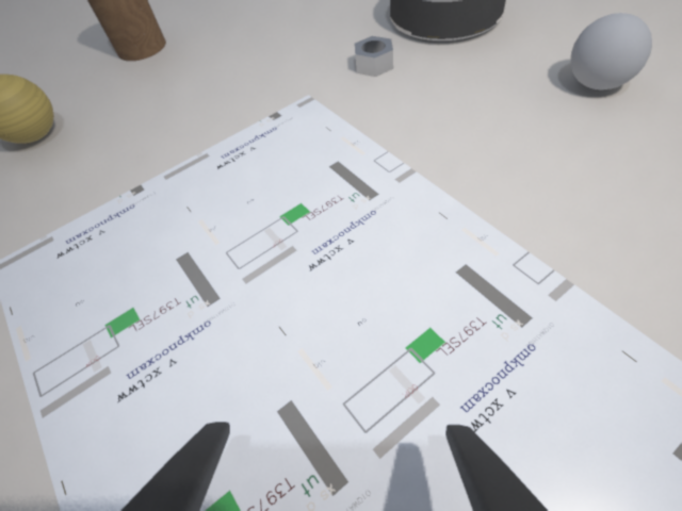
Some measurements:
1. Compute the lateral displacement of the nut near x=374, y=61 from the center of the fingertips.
2.3 cm to the right
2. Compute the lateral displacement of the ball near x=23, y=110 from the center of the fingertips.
19.7 cm to the left
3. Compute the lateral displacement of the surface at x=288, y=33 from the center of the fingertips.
4.2 cm to the left
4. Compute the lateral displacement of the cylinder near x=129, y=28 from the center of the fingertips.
16.0 cm to the left
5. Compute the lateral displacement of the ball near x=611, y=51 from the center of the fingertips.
14.7 cm to the right
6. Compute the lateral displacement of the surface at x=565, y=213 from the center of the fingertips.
11.0 cm to the right
